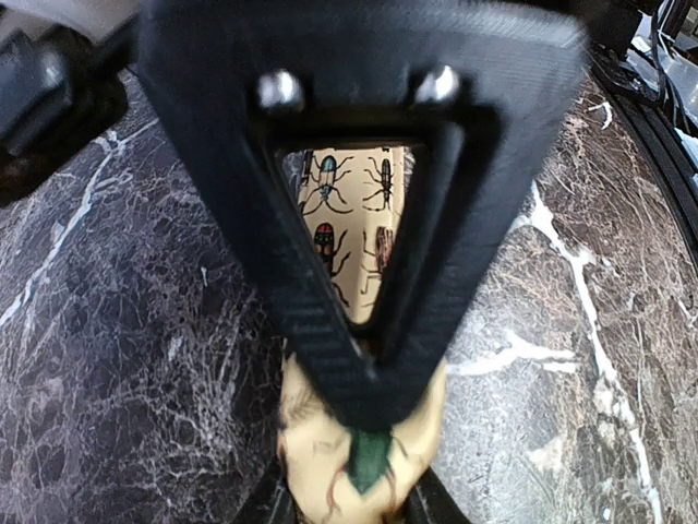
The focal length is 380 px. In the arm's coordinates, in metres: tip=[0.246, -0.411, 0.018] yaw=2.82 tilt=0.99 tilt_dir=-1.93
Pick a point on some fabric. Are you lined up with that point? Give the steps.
Fabric: pixel (350, 475)
Going straight down, the gripper lands at: (348, 462)
Error right in the image ~ -0.001 m
Error up in the image ~ -0.004 m
Image right, in the arm's axes = (cos(yaw), sin(yaw)) = (cos(2.82), sin(2.82)) = (-0.949, 0.316)
Image up, in the arm's axes = (-sin(yaw), cos(yaw)) = (-0.316, -0.949)
Move = error right * image right + error up * image up = -0.001 * (-0.949, 0.316) + (-0.004) * (-0.316, -0.949) = (0.002, 0.003) m
Target = tip + move = (0.246, -0.411) + (0.002, 0.003) = (0.248, -0.408) m
Length of the move = sqrt(0.002**2 + 0.003**2) = 0.004 m
Lined up (within 0.02 m)? 0.004 < 0.02, so yes
